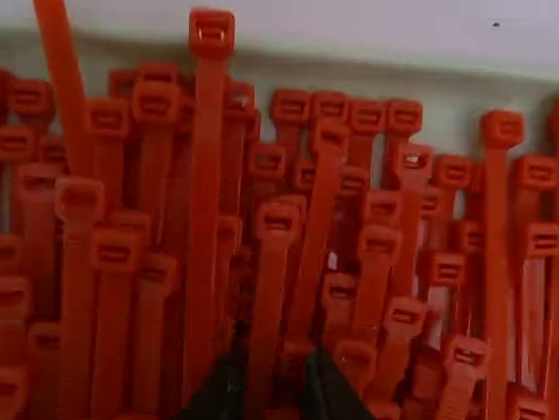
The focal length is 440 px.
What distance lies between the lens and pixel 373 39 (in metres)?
0.114

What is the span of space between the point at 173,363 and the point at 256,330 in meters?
0.019

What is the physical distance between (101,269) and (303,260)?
43 millimetres

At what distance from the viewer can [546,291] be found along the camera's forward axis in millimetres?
107

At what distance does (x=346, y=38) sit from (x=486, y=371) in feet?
0.291

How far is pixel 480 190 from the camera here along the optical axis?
0.110 m

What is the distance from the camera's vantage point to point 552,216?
108 millimetres

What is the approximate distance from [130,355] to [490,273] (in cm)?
8.5

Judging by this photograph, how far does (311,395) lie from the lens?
8.4 centimetres

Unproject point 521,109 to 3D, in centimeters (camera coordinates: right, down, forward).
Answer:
(6.2, -2.6, 11.2)

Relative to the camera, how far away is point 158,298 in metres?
0.090

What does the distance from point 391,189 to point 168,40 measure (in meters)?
0.063

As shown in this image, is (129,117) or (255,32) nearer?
(129,117)

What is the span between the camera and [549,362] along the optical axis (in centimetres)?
10.4

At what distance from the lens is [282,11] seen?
11.2cm

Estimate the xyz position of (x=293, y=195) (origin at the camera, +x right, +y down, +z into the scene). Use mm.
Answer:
(3, -4, 103)

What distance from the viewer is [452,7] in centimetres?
11.8

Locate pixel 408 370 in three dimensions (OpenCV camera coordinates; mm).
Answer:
(30, 38, 101)

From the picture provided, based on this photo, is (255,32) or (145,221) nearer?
(145,221)

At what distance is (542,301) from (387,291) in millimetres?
39
